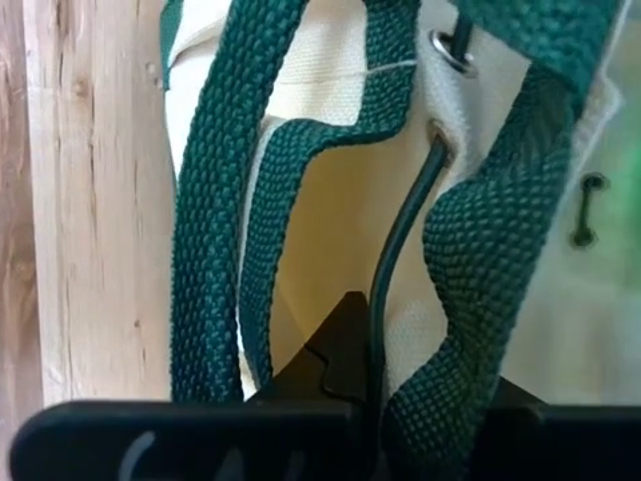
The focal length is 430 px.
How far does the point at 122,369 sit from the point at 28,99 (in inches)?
3.65

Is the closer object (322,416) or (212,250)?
(322,416)

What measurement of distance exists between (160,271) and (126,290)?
14 mm

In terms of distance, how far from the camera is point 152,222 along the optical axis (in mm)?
158

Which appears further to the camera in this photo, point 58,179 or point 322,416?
point 58,179

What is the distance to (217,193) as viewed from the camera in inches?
2.92

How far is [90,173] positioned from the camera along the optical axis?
142 millimetres

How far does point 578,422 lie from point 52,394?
0.505ft

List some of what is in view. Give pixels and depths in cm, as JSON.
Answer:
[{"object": "dark green loop handle", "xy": [217, 213], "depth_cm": 7.5}]

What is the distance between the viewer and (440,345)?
0.242 feet

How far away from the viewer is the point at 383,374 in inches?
3.19

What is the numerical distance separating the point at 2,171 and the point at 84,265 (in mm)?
36

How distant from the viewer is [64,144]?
136mm

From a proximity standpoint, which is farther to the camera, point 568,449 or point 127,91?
point 127,91

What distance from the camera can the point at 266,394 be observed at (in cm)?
6.0

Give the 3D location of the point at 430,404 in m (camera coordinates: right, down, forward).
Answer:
(0.015, 0.023, 0.060)

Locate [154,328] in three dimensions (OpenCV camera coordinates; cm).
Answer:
(-6.2, 3.3, 16.1)

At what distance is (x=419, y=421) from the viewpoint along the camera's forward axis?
6.3 cm
